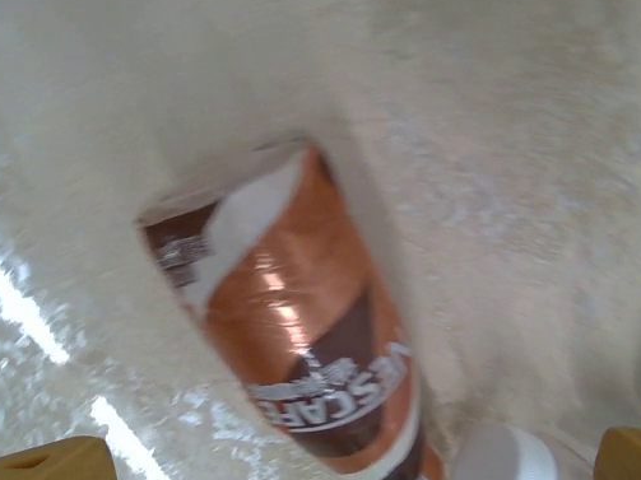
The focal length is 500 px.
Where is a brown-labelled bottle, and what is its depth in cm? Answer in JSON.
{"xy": [301, 354], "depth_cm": 13.3}
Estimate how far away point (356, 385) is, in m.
0.141
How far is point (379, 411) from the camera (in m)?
0.148
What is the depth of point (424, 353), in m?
0.209
